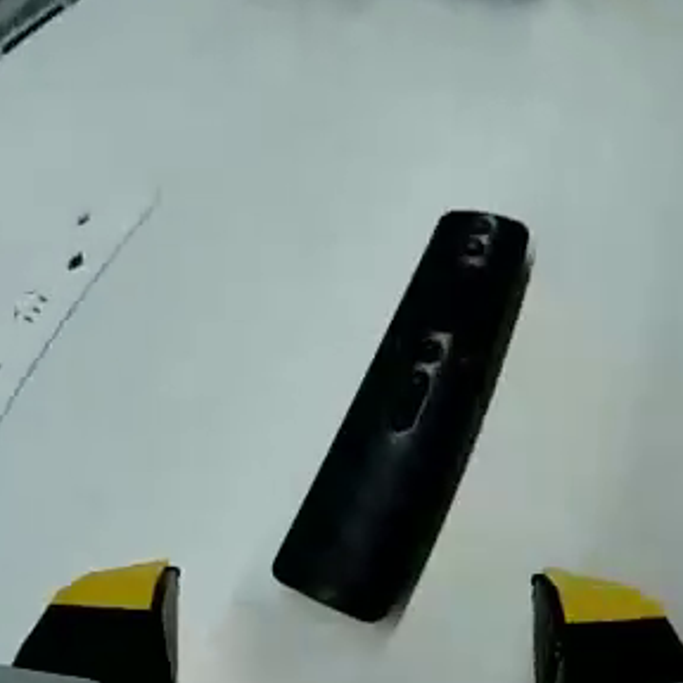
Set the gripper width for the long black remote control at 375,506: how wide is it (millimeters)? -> Close to 40 mm.
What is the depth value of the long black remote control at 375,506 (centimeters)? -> It's about 14.0 cm away.
